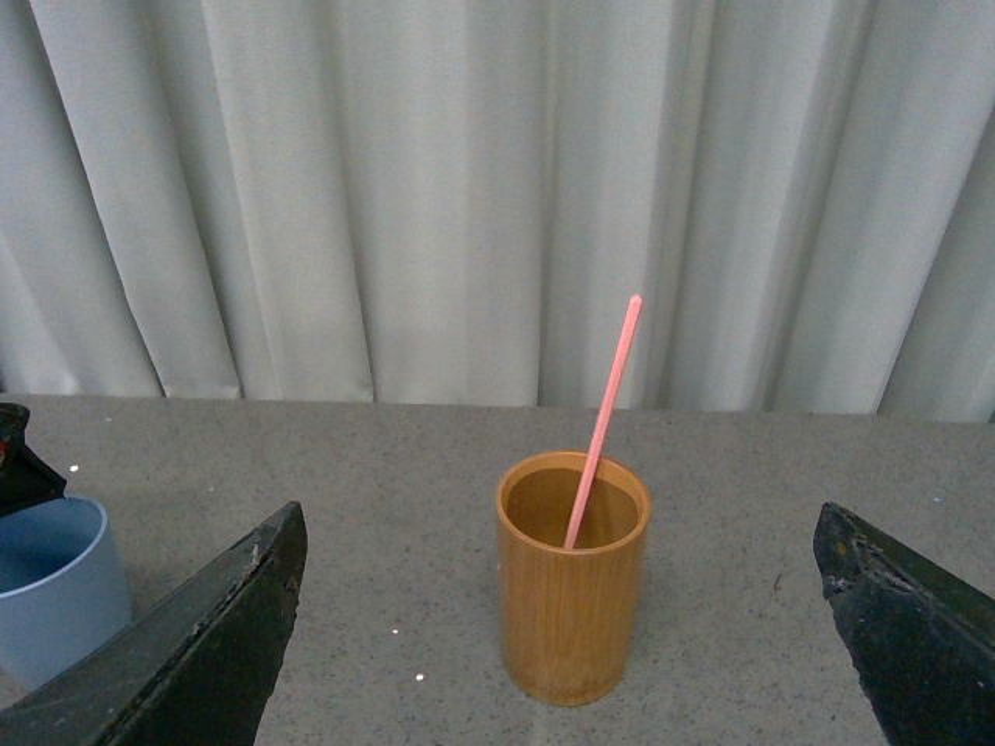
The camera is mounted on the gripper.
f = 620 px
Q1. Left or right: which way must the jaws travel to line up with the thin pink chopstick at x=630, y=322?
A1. Right, no doubt.

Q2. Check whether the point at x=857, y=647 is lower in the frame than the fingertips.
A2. Yes.

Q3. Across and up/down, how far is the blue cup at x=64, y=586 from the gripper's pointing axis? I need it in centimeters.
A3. It's 24.3 cm left and 19.3 cm down.

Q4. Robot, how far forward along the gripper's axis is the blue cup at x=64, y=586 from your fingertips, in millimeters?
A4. Approx. 154 mm.

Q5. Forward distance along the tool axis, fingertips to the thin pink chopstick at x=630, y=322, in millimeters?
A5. 240 mm along the approach axis.

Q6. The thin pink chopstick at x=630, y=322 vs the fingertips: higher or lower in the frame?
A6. The thin pink chopstick at x=630, y=322 is higher in the frame.

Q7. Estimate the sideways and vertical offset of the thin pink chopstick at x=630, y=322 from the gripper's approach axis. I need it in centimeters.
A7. Shift 6.5 cm right and 7.5 cm down.

